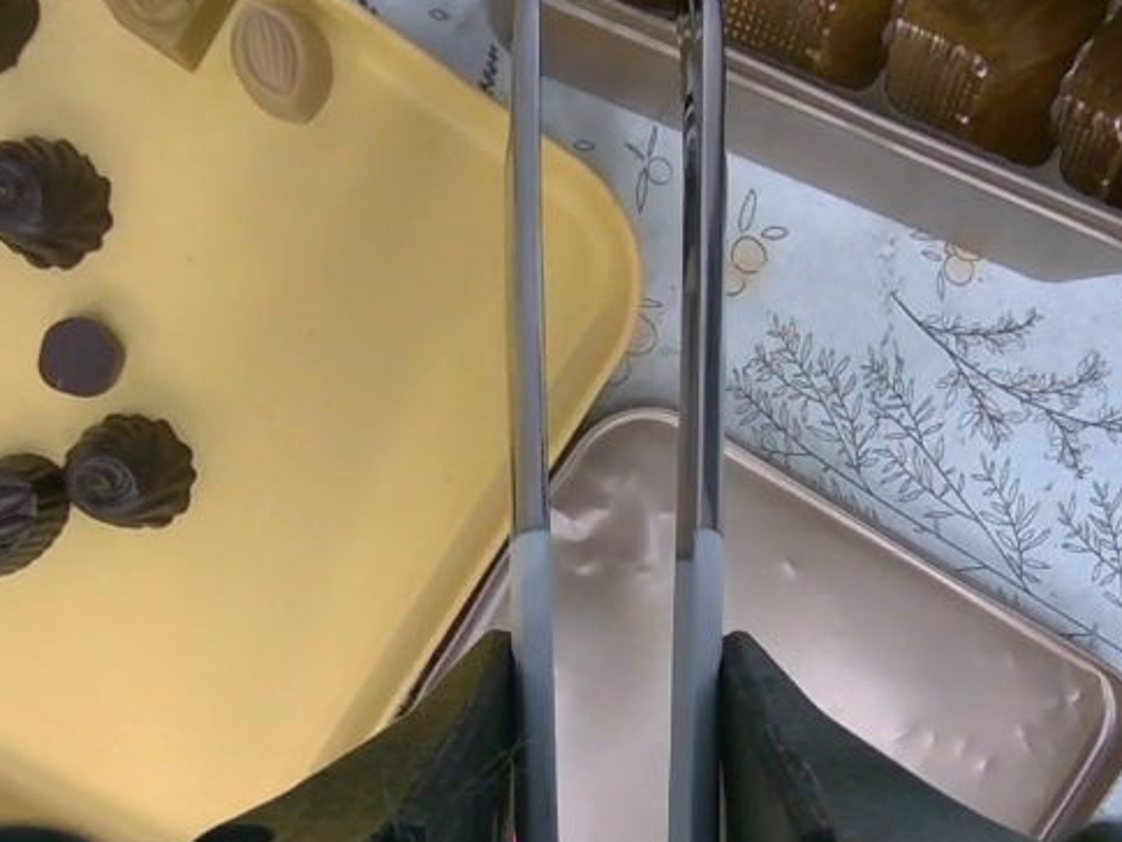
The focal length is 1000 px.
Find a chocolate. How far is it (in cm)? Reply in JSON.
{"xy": [38, 186], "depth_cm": 22.4}
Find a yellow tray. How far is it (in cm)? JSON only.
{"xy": [112, 692], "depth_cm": 26.1}
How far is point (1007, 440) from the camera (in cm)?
28.0
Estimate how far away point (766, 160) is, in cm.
25.2
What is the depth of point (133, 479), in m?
0.237
